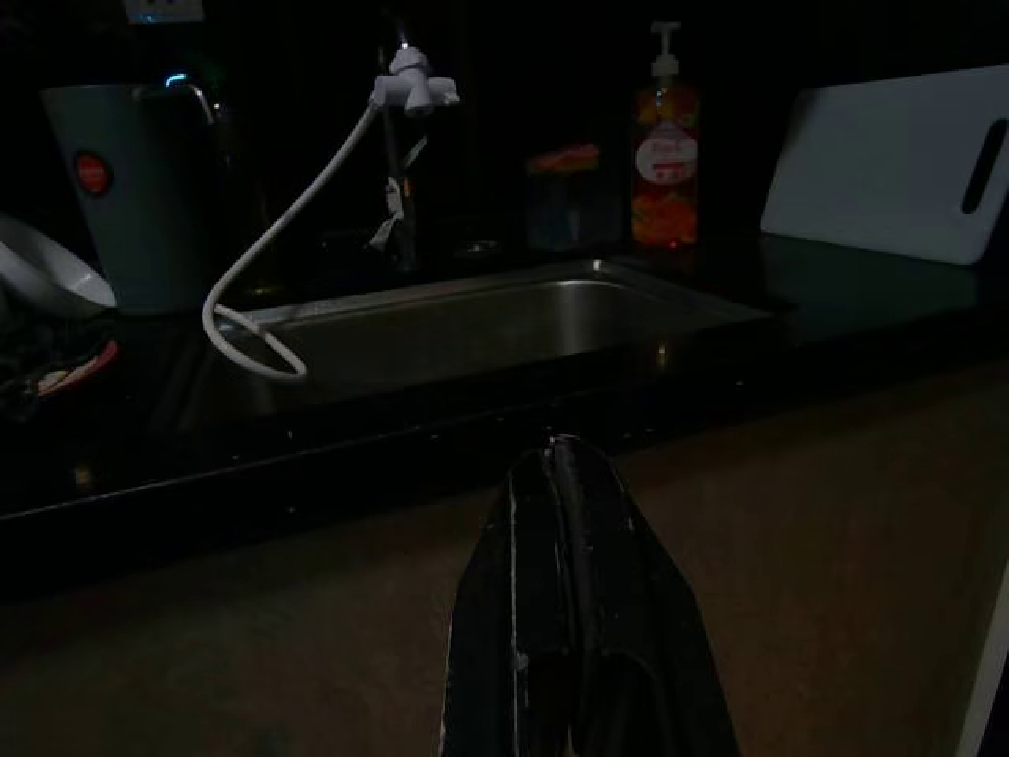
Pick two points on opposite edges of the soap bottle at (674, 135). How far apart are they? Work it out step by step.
Actual size: about 7.8 cm
Endpoints: (634, 134), (697, 136)
Apparent size = sqrt((697 - 634)^2 + (136 - 134)^2) = 63 px
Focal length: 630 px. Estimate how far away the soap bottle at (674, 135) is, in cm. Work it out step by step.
Distance = focal length * actual size / apparent size = 630 * 7.8 / 63 = 78.0 cm
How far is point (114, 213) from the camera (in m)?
0.658
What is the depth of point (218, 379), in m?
0.615
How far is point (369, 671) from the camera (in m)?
0.452
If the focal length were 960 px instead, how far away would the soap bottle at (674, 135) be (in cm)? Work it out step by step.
Distance = focal length * actual size / apparent size = 960 * 7.8 / 63 = 118.9 cm
